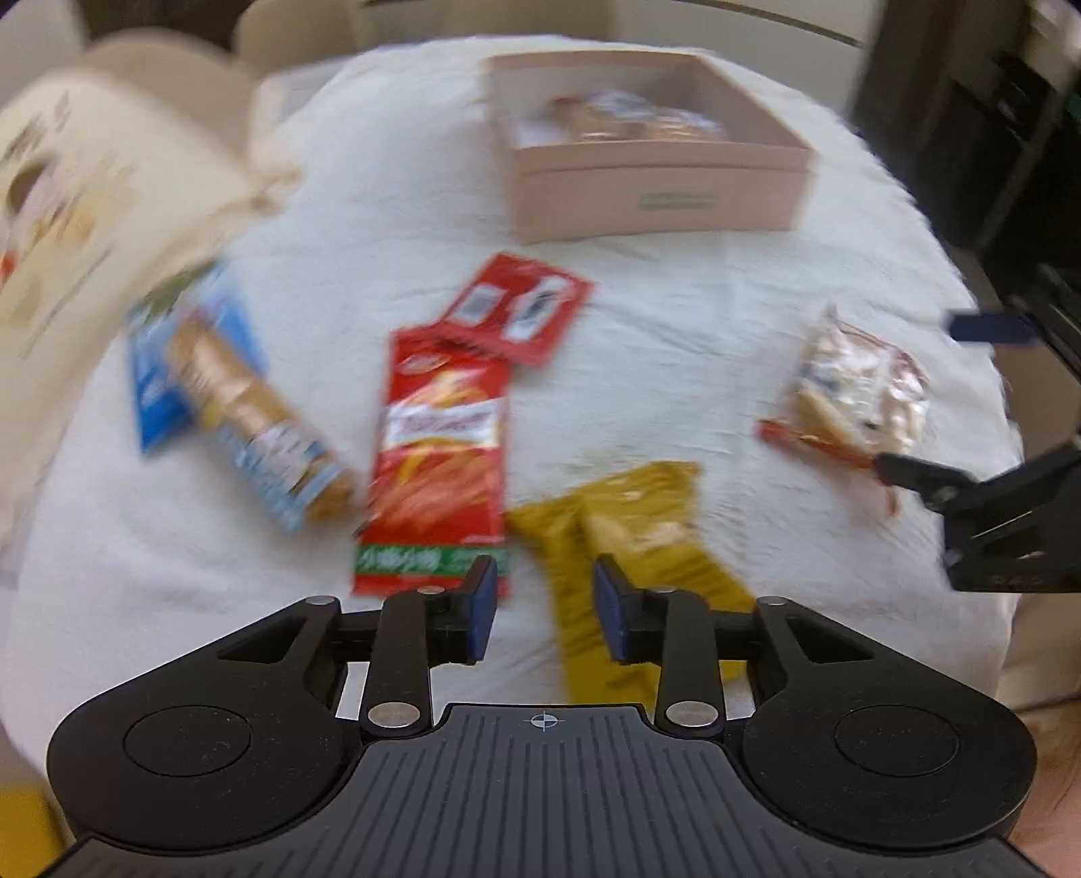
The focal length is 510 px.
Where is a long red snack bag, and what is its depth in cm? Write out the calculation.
Position in the image: (437, 479)
Edge pixels: (376, 460), (503, 462)
Apparent size = sqrt((503 - 376)^2 + (462 - 460)^2) = 127 px
Physical size ≈ 5.6 cm
Depth = focal length * physical size / apparent size = 510 * 5.6 / 127 = 22.5 cm
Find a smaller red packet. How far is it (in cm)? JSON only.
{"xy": [519, 306], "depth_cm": 25.6}
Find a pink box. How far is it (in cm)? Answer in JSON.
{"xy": [748, 181], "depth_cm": 26.8}
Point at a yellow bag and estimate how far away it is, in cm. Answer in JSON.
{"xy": [636, 517], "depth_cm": 18.0}
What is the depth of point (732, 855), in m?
0.036
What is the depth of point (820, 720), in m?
0.054
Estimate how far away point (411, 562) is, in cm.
19.2
